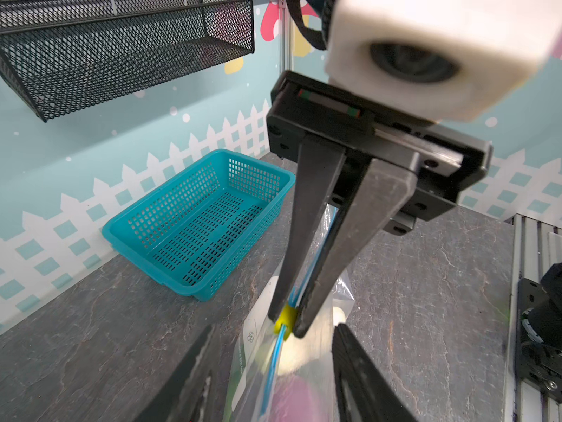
> Distance from camera: which is greater, the teal plastic lattice basket located at column 167, row 190 or the point at column 89, row 318?
The teal plastic lattice basket located at column 167, row 190
> Could you estimate how far the point at column 535, row 256 is from the camera in cm?
53 cm
> Work out how far the point at column 455, row 347 is from the camera's viewpoint. Measure in cm.
41 cm
> Relative to the point at column 63, row 405, how far back does the point at column 134, row 160 sit in cm?
18 cm
